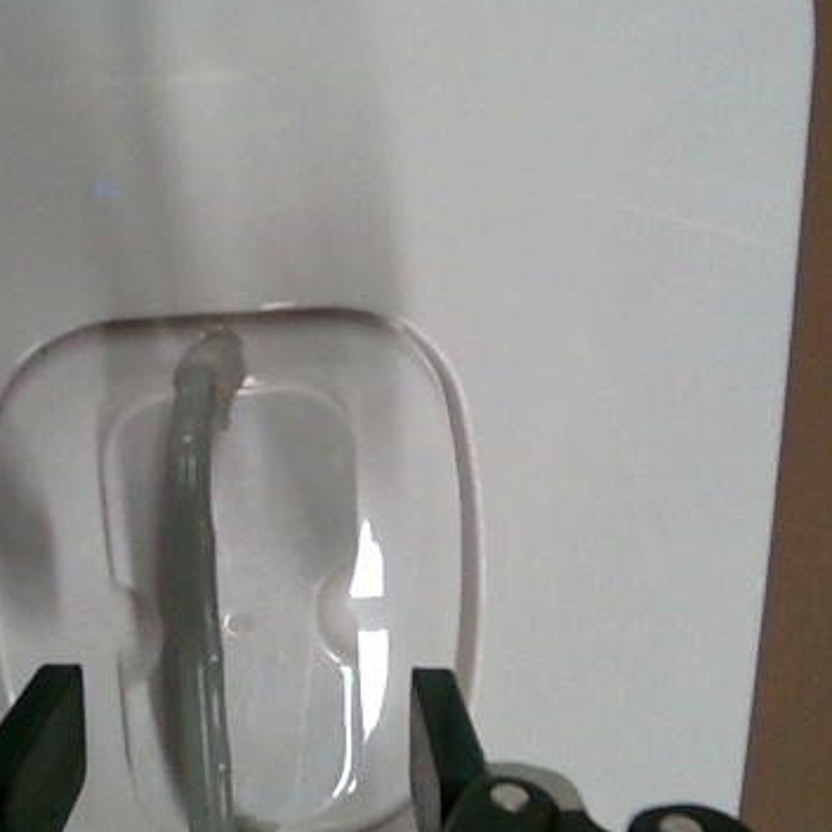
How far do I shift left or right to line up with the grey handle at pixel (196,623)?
Left by 1.0 cm.
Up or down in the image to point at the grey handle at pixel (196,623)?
Up.
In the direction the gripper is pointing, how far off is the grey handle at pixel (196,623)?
1.2 cm.
